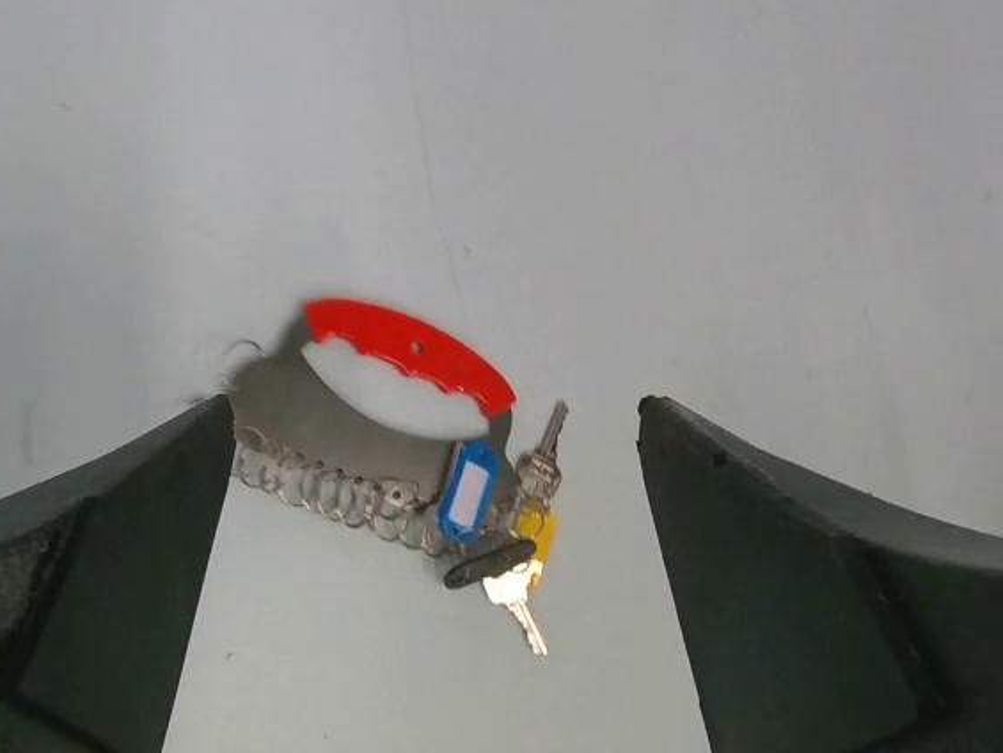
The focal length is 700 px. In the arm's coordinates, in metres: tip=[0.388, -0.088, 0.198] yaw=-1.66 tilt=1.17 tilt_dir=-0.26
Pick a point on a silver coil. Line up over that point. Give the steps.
Silver coil: pixel (386, 505)
Where the gripper would land: (282, 468)
Error right in the image: about 0.052 m
Error up in the image: about -0.016 m
Image right, in the arm's axes = (cos(yaw), sin(yaw)) = (cos(-1.66), sin(-1.66)) = (-0.089, -0.996)
Image up, in the arm's axes = (-sin(yaw), cos(yaw)) = (0.996, -0.089)
Move = error right * image right + error up * image up = 0.052 * (-0.089, -0.996) + (-0.016) * (0.996, -0.089) = (-0.021, -0.050) m
Goal = tip + move = (0.388, -0.088) + (-0.021, -0.050) = (0.367, -0.138) m
Distance to move = sqrt((-0.021)^2 + (-0.050)^2) = 0.054 m
Lined up to begin with (within 0.02 m)? 0.054 >= 0.02, so no
